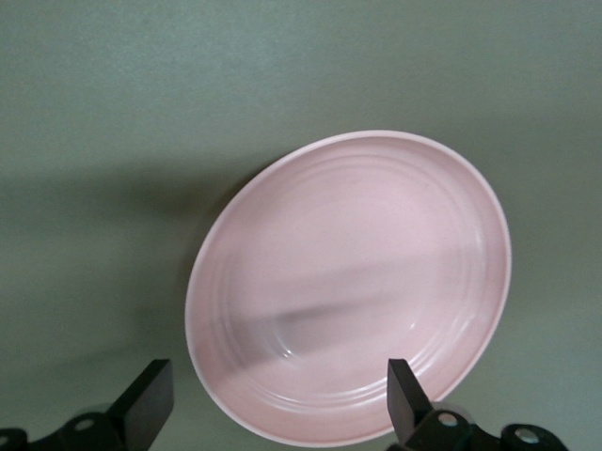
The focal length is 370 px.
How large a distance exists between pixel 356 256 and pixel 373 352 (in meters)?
0.072

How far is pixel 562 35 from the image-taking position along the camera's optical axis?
0.713ft

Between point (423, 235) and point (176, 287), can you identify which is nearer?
point (176, 287)

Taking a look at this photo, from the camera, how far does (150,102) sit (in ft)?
0.561

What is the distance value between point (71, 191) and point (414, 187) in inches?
7.09

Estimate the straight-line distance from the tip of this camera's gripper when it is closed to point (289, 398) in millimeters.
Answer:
81

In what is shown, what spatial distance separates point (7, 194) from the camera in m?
0.167

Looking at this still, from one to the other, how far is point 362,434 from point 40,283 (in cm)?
21.1

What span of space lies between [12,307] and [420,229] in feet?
0.742

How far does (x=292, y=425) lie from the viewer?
0.229 meters

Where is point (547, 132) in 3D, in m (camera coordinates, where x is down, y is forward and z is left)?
(-0.064, 0.235, -0.159)

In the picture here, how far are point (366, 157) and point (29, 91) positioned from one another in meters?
0.159

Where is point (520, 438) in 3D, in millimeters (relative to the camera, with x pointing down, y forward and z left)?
(54, 94, -56)

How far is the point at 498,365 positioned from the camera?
288 mm

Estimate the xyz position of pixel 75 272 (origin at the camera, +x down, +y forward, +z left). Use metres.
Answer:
(0.022, 0.184, 0.116)

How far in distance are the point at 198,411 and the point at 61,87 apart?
0.638 ft

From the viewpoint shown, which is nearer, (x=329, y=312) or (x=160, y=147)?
(x=160, y=147)

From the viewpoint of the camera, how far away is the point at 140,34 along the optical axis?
6.38 inches

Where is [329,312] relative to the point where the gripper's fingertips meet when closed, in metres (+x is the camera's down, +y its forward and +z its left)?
(-0.011, 0.061, -0.026)

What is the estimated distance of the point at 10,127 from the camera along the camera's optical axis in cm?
16.0

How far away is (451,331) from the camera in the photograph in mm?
245

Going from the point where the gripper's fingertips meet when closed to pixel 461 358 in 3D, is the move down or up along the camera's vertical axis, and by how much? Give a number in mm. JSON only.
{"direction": "down", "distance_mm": 25}

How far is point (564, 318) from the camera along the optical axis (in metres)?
0.292

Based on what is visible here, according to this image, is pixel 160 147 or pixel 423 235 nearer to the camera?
pixel 160 147

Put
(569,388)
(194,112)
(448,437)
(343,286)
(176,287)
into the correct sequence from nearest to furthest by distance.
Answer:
(448,437)
(194,112)
(176,287)
(343,286)
(569,388)

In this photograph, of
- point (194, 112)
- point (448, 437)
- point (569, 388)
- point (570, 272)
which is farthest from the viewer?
point (569, 388)

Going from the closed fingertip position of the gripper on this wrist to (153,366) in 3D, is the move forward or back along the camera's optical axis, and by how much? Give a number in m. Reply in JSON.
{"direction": "back", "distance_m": 0.024}
